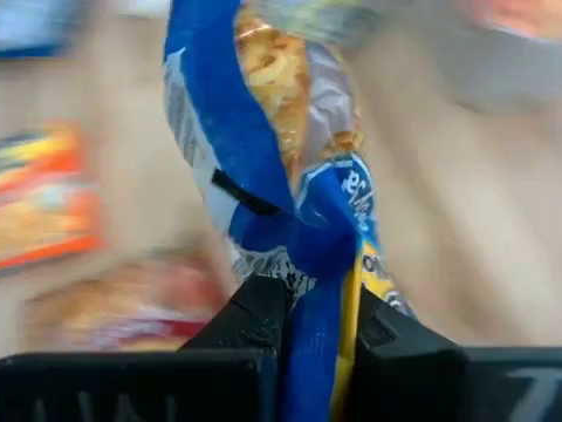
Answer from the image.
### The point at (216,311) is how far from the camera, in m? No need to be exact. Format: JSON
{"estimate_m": 0.24}

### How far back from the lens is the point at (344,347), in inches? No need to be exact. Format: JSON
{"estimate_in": 3}

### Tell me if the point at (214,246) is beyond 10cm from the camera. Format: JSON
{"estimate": true}

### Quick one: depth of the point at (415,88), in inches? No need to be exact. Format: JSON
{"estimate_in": 12}

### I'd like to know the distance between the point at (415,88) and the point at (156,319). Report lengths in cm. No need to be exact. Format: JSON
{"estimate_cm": 26}

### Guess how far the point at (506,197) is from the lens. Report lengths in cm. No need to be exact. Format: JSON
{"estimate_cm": 27}

